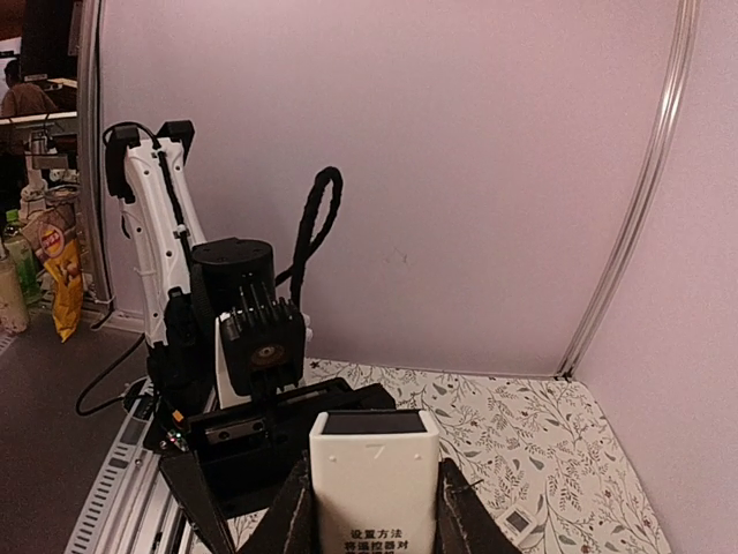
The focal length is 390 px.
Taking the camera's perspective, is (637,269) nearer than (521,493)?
No

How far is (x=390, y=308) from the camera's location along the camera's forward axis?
741 mm

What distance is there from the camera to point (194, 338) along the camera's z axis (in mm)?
305

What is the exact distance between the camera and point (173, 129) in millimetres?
374

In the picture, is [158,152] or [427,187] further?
[427,187]

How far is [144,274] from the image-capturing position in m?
0.426

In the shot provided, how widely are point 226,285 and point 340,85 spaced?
1.450ft

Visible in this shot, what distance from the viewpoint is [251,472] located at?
19.8cm

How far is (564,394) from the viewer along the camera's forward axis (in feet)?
2.387

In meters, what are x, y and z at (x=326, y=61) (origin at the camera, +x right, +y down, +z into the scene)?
(-0.066, -0.322, 0.536)

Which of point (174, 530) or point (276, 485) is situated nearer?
point (276, 485)

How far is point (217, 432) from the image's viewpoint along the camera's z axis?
0.191 metres

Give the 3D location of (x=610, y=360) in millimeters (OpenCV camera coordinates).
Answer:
(494, 178, 694)

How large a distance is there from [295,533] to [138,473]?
0.515 metres

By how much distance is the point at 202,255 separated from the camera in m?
0.242

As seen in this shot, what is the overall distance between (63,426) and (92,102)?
1.743ft

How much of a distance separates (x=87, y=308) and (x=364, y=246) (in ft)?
1.979
